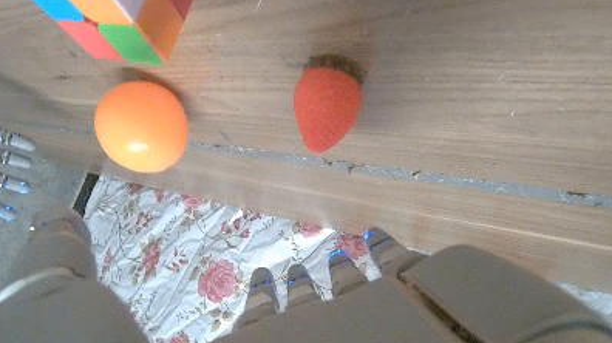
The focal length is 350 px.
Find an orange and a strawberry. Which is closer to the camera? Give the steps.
Orange: at (142, 124), depth ≈ 27.7 cm
Strawberry: at (326, 105), depth ≈ 19.4 cm
Depths: 19.4 < 27.7
Closer to the camera: strawberry
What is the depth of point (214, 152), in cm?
42.6
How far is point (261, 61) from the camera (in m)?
0.23
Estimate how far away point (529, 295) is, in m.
0.06
